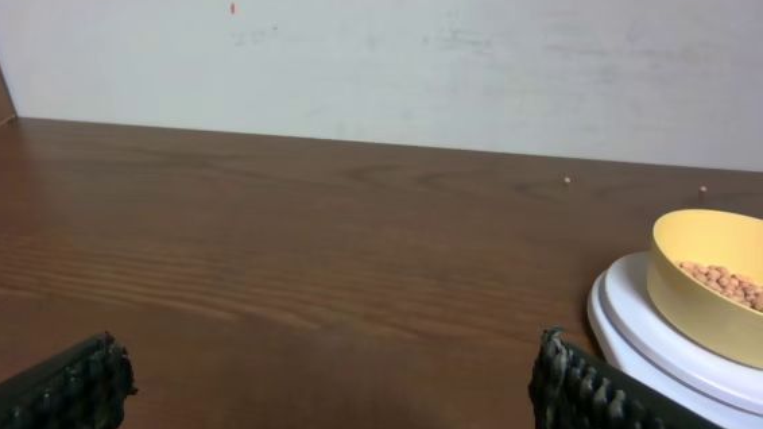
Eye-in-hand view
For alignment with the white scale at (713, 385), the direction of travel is right.
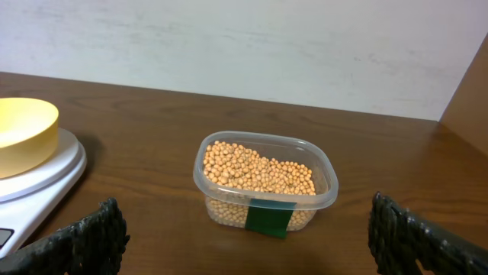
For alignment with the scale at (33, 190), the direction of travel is left.
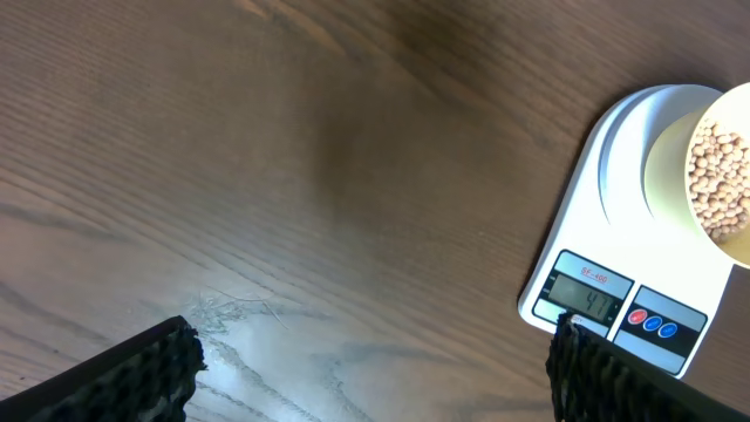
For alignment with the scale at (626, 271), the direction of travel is right.
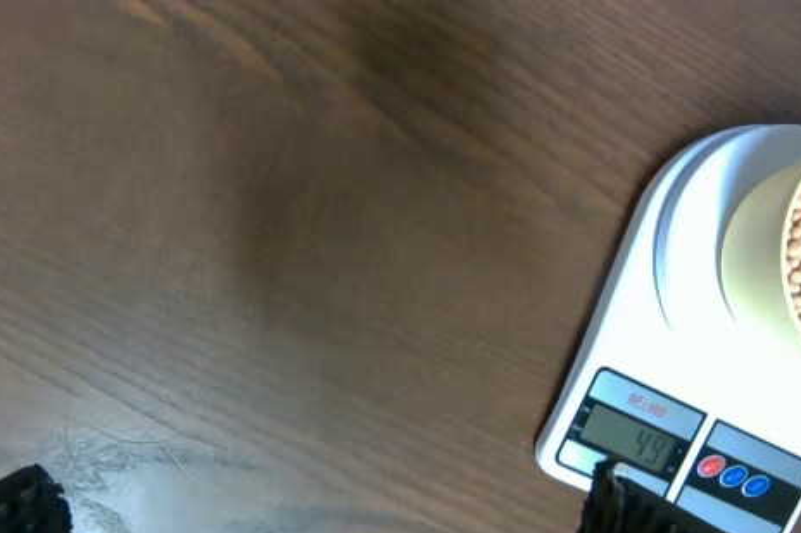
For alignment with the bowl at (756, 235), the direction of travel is right.
